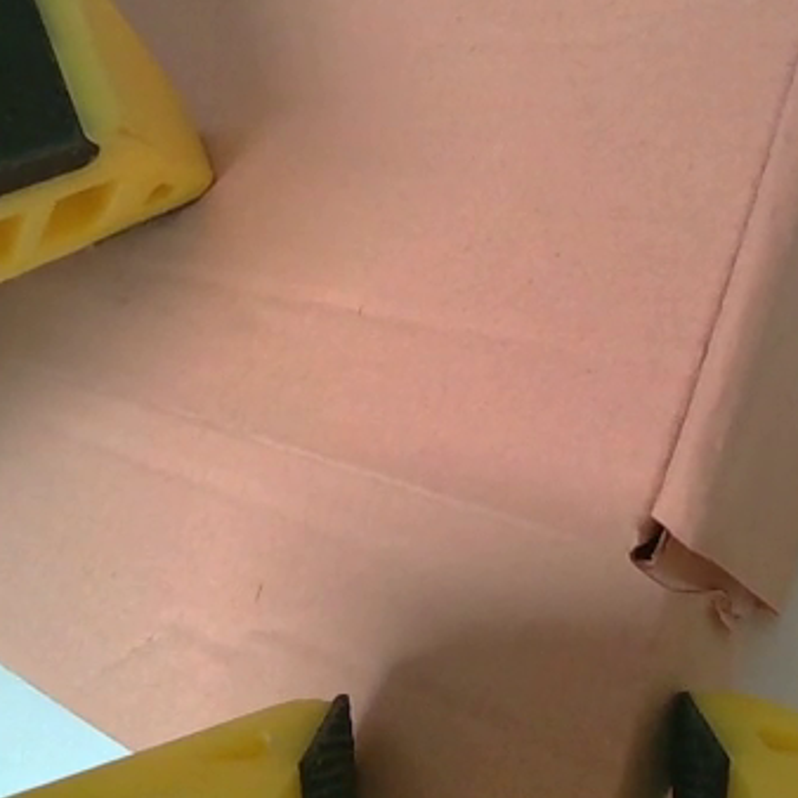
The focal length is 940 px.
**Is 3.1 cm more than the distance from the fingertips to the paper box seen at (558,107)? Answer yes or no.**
No.

